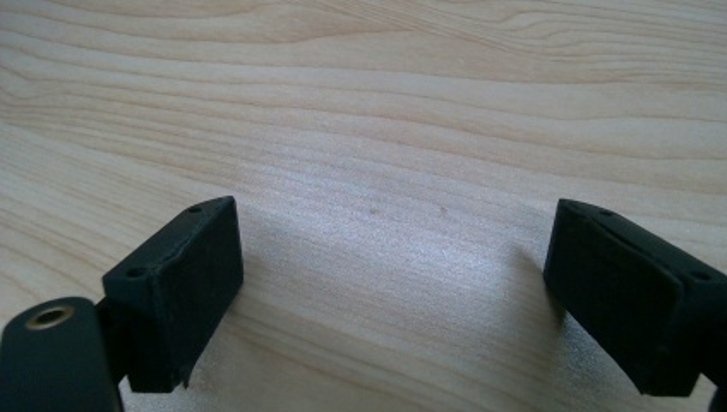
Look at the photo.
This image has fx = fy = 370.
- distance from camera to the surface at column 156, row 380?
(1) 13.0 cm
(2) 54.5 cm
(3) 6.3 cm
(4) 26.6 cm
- (3) 6.3 cm
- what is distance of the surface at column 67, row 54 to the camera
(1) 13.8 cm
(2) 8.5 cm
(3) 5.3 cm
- (1) 13.8 cm
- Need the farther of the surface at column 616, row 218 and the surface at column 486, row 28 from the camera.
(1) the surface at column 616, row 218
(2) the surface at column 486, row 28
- (2) the surface at column 486, row 28
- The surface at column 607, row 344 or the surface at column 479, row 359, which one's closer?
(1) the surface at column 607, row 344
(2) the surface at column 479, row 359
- (1) the surface at column 607, row 344
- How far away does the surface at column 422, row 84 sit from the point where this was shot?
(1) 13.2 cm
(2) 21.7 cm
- (1) 13.2 cm
